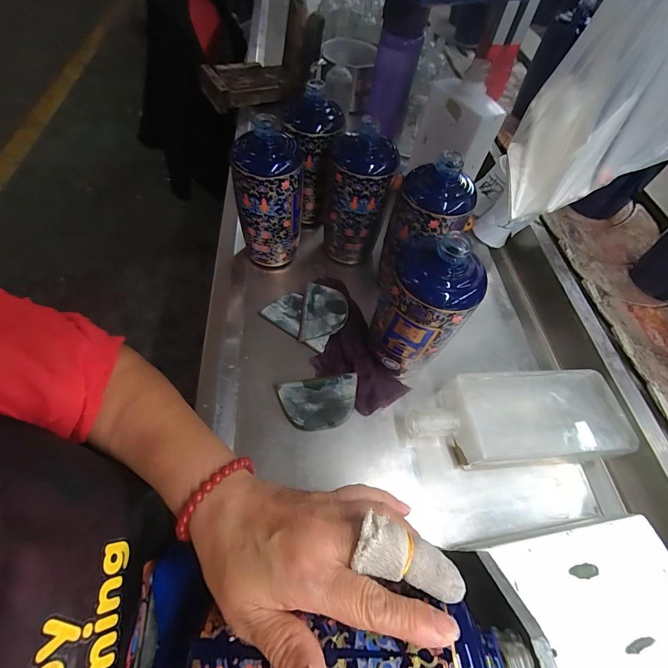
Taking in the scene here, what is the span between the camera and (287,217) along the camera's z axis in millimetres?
408

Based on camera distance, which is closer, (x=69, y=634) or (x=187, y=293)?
(x=69, y=634)

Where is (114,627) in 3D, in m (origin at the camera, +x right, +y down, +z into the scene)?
(-0.137, 0.181, 0.218)

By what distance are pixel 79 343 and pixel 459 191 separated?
1.251 ft

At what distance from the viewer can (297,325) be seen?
0.43m

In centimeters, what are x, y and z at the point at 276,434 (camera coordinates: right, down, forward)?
(-6.4, 10.6, 37.2)

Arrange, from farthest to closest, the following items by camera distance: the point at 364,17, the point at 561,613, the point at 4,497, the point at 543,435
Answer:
the point at 364,17 → the point at 543,435 → the point at 561,613 → the point at 4,497

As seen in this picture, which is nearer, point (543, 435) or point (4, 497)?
point (4, 497)

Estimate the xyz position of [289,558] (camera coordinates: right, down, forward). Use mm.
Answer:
(-25, 122, 195)

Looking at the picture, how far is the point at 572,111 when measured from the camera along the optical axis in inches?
11.59

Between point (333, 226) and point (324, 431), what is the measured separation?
10.12 inches

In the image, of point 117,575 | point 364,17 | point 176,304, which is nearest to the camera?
point 117,575

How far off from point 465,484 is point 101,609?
1.044 ft

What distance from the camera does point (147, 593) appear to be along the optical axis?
28.5 cm

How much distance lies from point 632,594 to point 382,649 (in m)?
0.24

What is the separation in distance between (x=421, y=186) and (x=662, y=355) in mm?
368

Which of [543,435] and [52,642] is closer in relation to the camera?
[52,642]

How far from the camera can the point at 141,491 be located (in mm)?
277

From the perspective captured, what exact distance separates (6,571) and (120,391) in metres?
0.14

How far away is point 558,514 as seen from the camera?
362 mm

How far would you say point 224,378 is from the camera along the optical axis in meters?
0.39

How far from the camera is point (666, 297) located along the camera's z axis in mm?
486

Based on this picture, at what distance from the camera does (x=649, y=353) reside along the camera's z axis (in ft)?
1.44
